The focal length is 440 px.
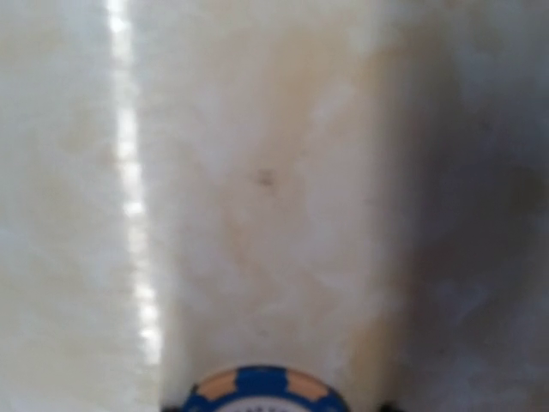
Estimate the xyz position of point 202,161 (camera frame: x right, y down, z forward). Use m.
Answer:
(-0.012, -0.008, 0.077)

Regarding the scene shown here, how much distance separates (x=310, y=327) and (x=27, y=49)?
7.6 centimetres

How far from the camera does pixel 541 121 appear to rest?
2.83 inches

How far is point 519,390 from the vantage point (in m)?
0.09

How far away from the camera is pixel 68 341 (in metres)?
0.09

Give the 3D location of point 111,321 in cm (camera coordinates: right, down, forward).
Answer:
(-3.3, 2.4, 8.7)

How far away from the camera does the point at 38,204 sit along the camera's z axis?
0.264 ft

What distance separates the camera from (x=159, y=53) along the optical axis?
71 millimetres

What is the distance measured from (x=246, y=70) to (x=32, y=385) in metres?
0.09

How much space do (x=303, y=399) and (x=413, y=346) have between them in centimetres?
2.5

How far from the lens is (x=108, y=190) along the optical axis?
7.9 centimetres

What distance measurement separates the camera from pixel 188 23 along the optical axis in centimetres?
7.0

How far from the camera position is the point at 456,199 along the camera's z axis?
77mm

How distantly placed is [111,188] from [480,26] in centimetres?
7.2

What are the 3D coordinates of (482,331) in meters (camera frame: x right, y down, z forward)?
(0.045, 0.026, 0.085)

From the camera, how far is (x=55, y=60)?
0.237 ft

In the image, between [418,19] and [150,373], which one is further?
[150,373]

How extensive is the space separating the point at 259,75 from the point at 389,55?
0.02 meters

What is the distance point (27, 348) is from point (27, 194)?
0.124 ft
